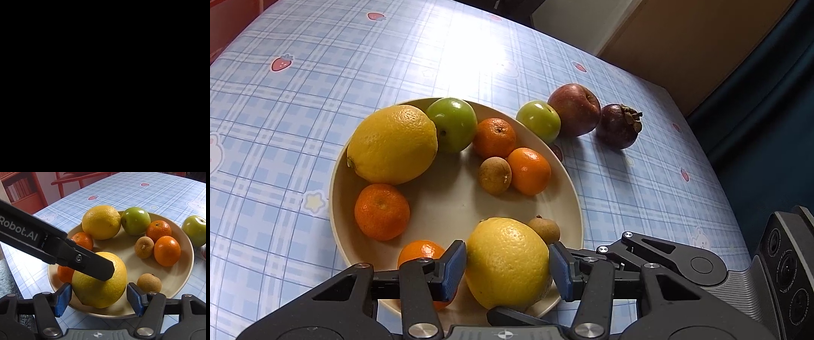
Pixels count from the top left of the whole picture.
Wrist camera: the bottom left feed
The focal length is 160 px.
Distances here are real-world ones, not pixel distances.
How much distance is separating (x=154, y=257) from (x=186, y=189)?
0.278 metres

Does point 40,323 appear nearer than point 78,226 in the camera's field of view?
Yes

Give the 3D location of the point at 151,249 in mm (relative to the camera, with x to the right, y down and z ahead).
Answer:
(60, -8, 193)

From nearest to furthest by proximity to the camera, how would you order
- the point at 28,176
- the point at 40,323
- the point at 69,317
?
the point at 40,323 → the point at 69,317 → the point at 28,176

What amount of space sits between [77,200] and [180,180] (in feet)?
1.040

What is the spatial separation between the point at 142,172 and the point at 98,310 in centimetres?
52.5

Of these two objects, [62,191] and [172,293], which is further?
[62,191]

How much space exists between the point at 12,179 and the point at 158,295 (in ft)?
3.085

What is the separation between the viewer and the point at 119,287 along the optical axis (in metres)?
0.124

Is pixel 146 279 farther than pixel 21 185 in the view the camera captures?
No

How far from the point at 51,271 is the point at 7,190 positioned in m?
0.835

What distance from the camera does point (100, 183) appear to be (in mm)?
485

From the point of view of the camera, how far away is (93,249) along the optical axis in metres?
0.241

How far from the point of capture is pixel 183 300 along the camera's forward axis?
8.2 cm

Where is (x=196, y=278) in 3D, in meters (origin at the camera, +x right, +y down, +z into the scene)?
(0.116, 0.028, 0.173)

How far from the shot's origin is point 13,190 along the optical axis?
2.504 feet

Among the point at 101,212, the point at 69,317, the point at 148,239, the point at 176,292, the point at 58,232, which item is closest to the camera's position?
the point at 58,232

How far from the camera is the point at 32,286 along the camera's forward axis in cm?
21.6

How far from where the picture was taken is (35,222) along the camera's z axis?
0.078 meters

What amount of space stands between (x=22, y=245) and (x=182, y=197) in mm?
366

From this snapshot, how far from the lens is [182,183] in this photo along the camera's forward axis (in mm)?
393

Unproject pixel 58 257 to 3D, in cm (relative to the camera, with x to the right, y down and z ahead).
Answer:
(-2.6, 0.1, 9.2)

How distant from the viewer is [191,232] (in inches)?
7.57
